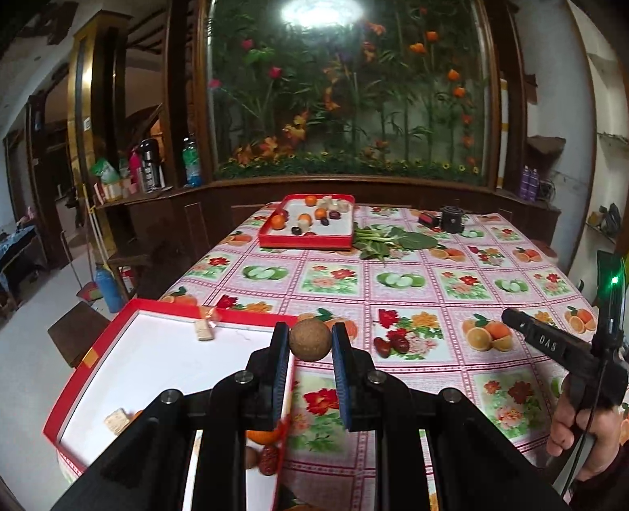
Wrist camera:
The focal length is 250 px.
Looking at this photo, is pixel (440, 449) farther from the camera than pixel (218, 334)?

No.

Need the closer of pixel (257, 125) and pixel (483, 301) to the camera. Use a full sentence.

For pixel (257, 125) versus pixel (483, 301), closer to the camera is pixel (483, 301).

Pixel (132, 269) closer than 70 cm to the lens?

No.

